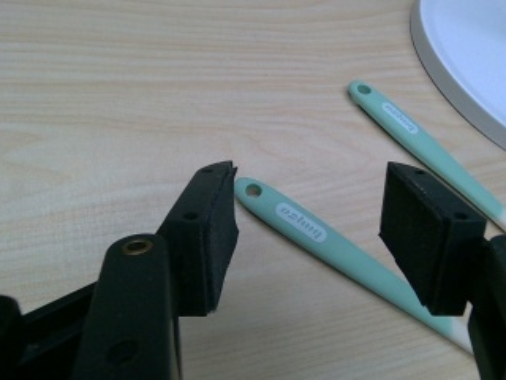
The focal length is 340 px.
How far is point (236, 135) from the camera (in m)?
0.170
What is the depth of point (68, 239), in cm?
13.0
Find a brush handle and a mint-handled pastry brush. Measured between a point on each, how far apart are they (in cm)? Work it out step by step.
Brush handle: pixel (291, 219), depth ≈ 14.6 cm
Mint-handled pastry brush: pixel (402, 129), depth ≈ 18.6 cm
Offset in the image plane ≈ 7.6 cm
Depth offset = 18.6 − 14.6 = 4.0 cm
Distance = √(offset in the image plane² + depth offset²) = √(7.6² + 4.0²) = 8.6 cm
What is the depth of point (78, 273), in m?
0.125
